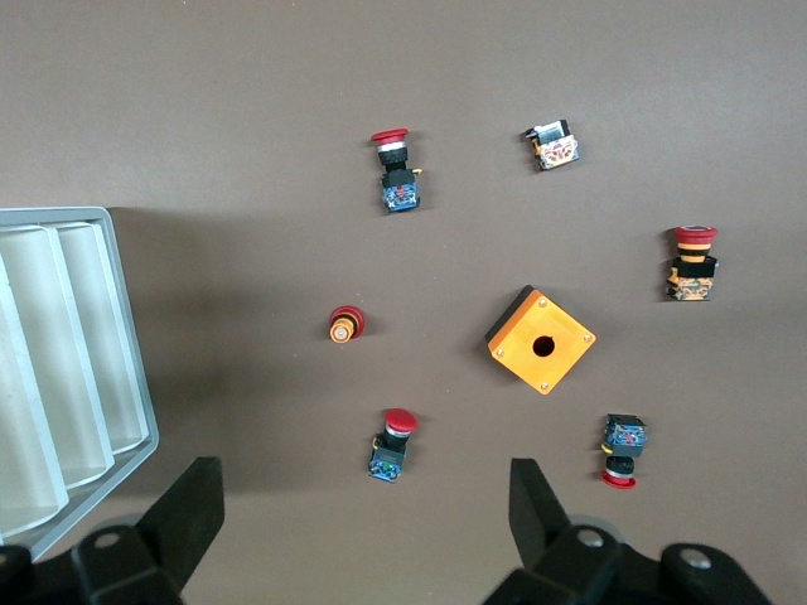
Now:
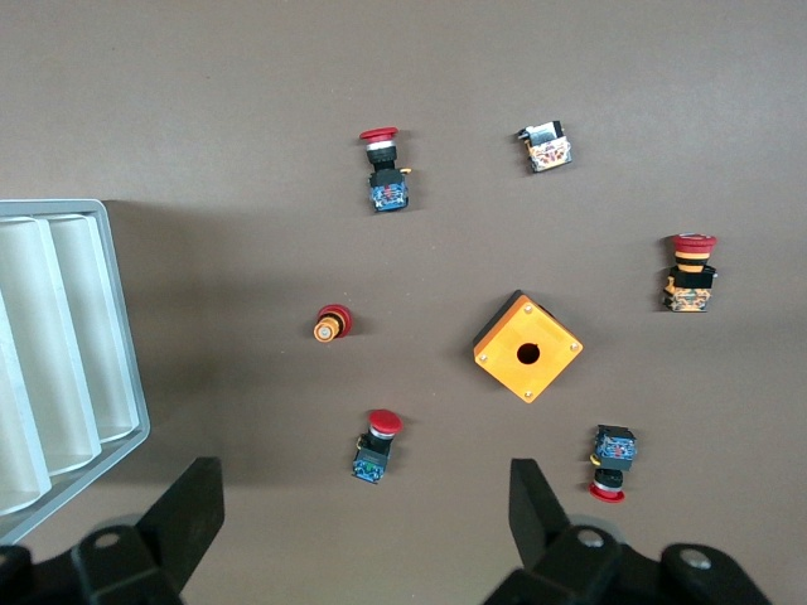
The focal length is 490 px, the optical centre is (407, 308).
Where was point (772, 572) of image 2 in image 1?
[775, 548]
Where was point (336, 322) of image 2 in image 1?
[350, 322]
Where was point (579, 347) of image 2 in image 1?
[592, 338]
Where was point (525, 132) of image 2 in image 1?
[533, 132]
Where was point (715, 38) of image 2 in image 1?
[709, 39]
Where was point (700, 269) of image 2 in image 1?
[702, 259]
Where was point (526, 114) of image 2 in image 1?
[532, 113]
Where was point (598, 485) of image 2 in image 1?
[610, 473]
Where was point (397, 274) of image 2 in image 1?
[409, 273]
